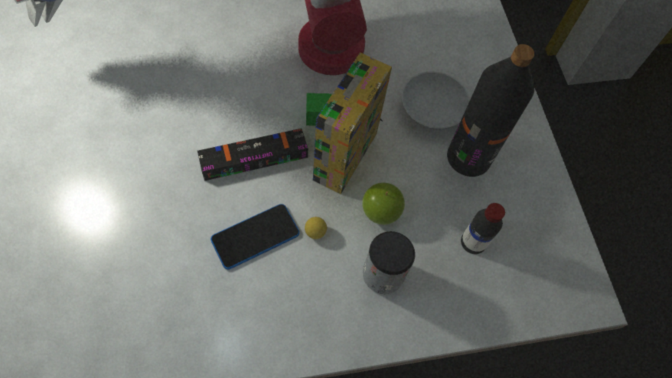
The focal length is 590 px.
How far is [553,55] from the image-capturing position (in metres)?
2.260

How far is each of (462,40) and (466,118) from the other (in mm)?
337

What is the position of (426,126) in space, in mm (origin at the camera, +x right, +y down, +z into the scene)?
(177, -122, 1144)

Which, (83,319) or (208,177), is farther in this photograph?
(208,177)

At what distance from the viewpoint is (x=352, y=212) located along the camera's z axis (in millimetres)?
1078

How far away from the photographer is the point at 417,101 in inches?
47.07

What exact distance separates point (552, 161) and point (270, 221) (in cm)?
56.4

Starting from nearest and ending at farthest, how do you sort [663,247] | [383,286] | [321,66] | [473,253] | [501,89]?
1. [501,89]
2. [383,286]
3. [473,253]
4. [321,66]
5. [663,247]

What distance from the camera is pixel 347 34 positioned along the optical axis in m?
1.127

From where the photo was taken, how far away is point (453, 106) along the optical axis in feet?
3.913

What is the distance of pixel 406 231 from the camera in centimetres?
106.7

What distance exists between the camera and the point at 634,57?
82.97 inches

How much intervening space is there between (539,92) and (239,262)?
1560 millimetres

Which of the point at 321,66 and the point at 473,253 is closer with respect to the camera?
the point at 473,253

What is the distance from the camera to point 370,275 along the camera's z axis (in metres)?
0.969

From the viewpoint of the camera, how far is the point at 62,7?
125.6 centimetres

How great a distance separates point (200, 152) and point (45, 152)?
0.295 metres

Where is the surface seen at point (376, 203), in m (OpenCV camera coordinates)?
(0.071, 0.026, 1.017)

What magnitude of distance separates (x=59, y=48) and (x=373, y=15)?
0.667 m

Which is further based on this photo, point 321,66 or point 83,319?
point 321,66

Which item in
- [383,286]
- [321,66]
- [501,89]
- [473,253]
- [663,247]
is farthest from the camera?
[663,247]

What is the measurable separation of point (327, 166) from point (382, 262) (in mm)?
208

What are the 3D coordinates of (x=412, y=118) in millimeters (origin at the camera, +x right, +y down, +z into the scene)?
(153, -141, 1180)
